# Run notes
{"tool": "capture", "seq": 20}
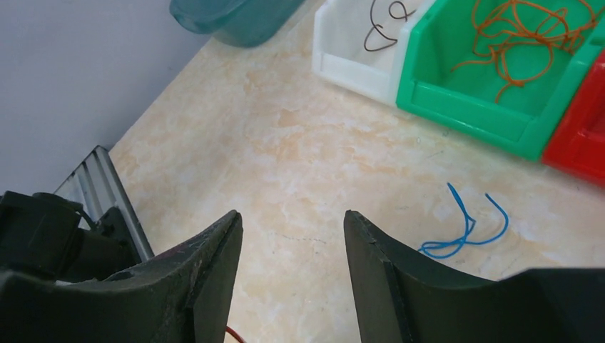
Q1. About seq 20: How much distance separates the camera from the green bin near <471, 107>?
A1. Looks like 23.5 cm.

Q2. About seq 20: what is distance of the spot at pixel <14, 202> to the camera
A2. Estimated at 30.5 cm.

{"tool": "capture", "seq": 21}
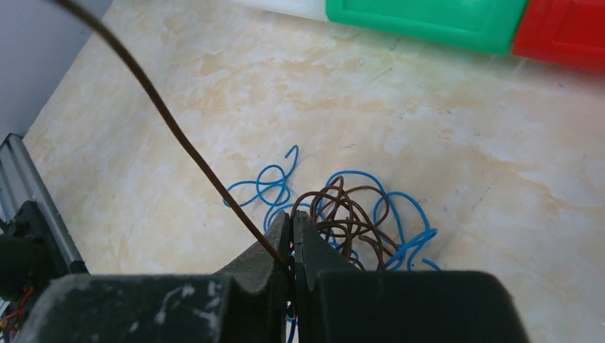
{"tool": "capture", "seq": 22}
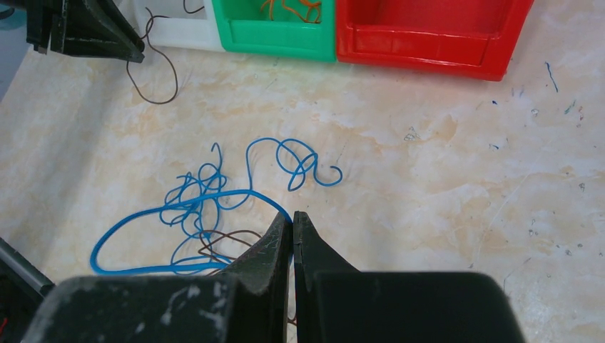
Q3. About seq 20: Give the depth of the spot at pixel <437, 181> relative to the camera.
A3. 26.5 cm from the camera.

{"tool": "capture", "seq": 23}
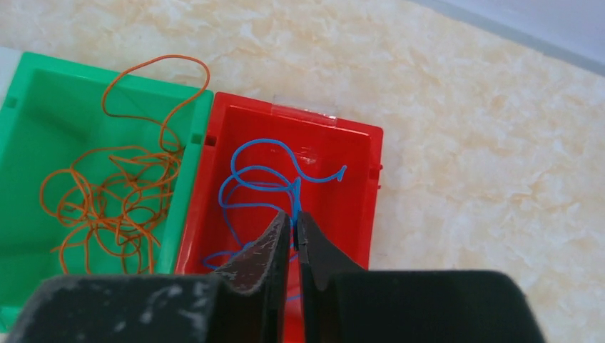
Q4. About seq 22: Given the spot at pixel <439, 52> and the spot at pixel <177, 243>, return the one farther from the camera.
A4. The spot at pixel <177, 243>, I'd say.

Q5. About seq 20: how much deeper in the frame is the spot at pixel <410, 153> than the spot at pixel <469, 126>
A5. Around 4.9 cm, I think.

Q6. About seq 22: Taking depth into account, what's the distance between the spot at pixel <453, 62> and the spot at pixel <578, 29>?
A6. It's about 9.5 cm.

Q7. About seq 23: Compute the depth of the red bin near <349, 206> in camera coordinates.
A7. Depth: 22.7 cm.

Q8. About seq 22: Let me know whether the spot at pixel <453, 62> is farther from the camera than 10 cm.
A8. Yes.

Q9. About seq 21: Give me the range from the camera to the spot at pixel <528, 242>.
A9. The spot at pixel <528, 242> sits about 15.0 cm away.

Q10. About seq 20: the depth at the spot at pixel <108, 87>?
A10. Depth: 57.9 cm.

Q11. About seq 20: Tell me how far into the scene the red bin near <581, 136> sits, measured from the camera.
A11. 18.6 cm or so.

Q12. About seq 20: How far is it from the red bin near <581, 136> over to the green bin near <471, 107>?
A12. About 7.0 cm apart.

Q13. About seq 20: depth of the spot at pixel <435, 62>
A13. It's roughly 27.3 cm from the lens.

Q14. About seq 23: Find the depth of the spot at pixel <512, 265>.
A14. That's 29.8 cm.

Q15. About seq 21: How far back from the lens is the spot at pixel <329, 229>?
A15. Estimated at 19.2 cm.

